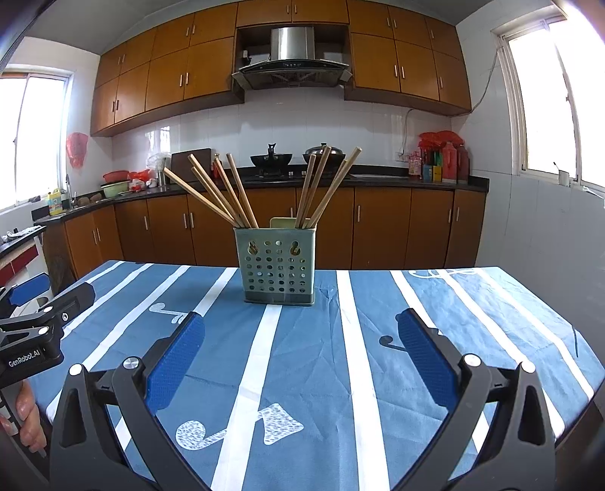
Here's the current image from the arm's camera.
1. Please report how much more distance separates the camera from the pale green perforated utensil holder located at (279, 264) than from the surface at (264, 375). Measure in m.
0.13
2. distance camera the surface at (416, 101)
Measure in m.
1.55
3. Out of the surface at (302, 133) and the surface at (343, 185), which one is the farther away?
surface at (302, 133)
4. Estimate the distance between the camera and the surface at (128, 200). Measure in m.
1.46
